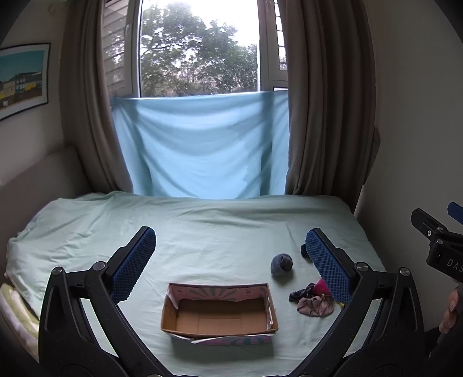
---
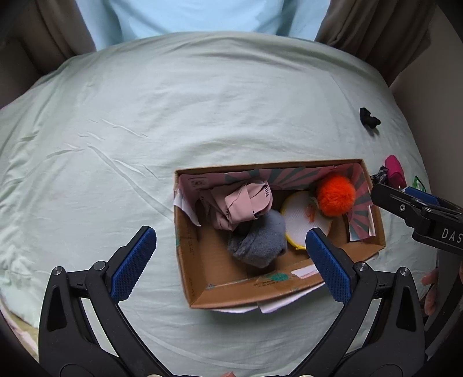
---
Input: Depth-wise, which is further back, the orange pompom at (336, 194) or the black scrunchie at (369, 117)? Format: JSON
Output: {"value": "black scrunchie"}
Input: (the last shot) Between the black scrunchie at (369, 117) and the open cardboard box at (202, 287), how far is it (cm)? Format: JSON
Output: {"value_cm": 58.2}
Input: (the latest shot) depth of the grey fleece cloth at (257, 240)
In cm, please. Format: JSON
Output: {"value_cm": 22.3}
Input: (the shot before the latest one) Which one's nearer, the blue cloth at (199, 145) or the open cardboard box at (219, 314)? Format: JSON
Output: {"value": "open cardboard box"}
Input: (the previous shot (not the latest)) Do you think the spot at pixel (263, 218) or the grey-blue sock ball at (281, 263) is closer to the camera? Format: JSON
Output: {"value": "grey-blue sock ball at (281, 263)"}
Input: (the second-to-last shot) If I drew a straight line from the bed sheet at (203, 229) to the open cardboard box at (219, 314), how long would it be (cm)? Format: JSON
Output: {"value_cm": 43.3}
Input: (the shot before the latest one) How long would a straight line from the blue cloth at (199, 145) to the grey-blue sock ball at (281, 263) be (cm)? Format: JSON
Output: {"value_cm": 84.9}
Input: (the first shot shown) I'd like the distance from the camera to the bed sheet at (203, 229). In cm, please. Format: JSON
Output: {"value_cm": 82.4}
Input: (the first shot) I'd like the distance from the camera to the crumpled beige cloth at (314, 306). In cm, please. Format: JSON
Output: {"value_cm": 42.0}
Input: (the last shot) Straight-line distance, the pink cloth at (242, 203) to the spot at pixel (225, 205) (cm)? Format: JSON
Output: {"value_cm": 2.9}
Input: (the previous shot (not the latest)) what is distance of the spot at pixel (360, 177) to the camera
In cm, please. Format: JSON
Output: {"value_cm": 90.2}
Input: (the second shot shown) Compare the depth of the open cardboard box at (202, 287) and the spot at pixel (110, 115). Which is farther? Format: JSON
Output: {"value": "spot at pixel (110, 115)"}
